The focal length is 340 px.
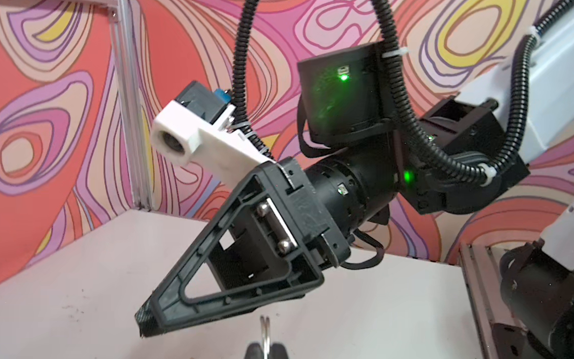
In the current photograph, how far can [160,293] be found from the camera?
0.153 metres

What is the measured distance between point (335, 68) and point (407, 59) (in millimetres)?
414

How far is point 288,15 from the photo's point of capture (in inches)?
24.78

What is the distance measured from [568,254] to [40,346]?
22.99 inches

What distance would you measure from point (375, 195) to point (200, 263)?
147 mm

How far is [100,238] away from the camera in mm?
672

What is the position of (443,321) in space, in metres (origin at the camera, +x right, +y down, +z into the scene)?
(0.205, 0.176, 0.476)

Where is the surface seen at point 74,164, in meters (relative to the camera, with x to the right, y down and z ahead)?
(-0.448, -0.030, 0.691)

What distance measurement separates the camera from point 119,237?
0.677m

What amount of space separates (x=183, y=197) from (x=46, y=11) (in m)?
0.456

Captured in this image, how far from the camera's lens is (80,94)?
0.688 meters

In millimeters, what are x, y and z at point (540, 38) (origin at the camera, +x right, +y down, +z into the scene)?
(180, -95, 257)

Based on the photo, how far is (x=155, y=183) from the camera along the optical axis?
866 mm

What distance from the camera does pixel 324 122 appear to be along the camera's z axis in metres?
0.248

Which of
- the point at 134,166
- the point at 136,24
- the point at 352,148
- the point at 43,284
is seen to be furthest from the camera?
the point at 134,166

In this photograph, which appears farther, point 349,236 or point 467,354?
point 467,354

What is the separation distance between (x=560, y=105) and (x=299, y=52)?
1.509 ft

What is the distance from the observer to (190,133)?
0.706 feet

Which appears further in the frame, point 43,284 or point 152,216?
point 152,216

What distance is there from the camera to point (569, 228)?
319mm

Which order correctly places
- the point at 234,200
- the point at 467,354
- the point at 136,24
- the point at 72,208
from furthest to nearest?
the point at 136,24 → the point at 72,208 → the point at 467,354 → the point at 234,200

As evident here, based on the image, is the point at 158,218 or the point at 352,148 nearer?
the point at 352,148

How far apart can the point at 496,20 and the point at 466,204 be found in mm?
426
